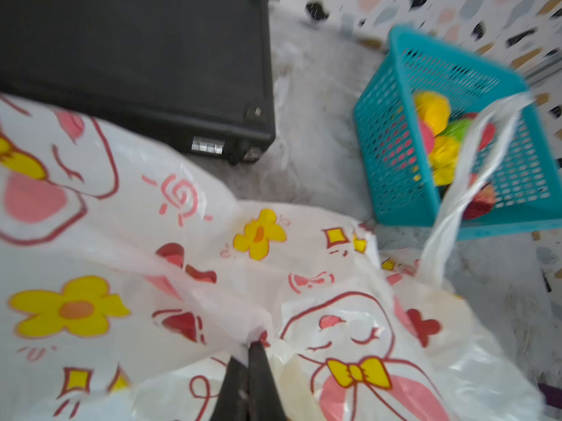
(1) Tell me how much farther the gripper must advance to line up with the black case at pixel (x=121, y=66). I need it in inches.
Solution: around 6.8in
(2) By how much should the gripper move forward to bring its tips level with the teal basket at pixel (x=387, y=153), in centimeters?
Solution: around 25.3cm
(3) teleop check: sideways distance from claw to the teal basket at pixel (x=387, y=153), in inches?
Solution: right by 7.1in
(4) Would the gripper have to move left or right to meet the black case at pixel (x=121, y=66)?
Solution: left
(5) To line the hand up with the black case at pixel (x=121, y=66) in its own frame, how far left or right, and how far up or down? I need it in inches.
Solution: left by 4.4in; up by 4.2in
